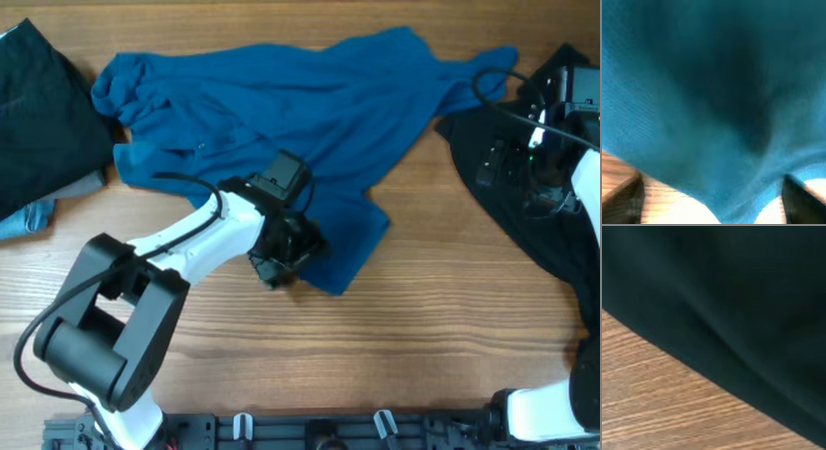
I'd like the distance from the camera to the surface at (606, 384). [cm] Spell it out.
twenty-one centimetres

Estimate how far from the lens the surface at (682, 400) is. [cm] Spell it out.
twenty-two centimetres

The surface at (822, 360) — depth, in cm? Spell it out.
twenty-two centimetres

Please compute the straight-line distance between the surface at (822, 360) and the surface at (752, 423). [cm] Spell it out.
four centimetres

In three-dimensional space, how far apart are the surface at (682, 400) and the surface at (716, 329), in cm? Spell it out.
four centimetres

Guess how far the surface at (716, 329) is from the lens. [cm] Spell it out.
twenty-one centimetres

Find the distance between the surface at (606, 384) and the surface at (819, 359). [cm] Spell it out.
ten centimetres

